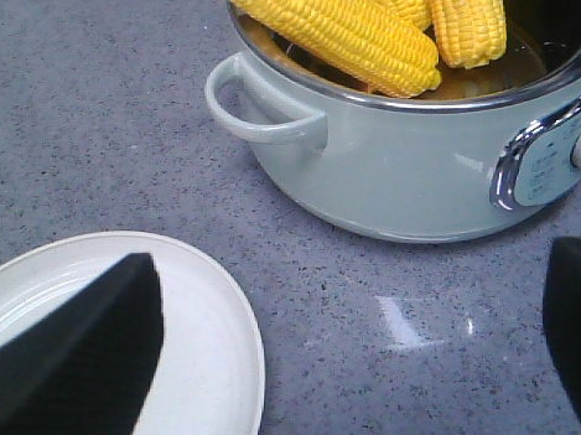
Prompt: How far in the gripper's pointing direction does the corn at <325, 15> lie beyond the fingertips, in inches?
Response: 9.6 in

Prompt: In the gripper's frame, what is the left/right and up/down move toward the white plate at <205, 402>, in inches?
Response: left by 3.0 in, down by 7.2 in

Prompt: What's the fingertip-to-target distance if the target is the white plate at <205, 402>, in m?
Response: 0.249 m

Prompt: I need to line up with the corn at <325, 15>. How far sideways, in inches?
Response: left by 0.4 in

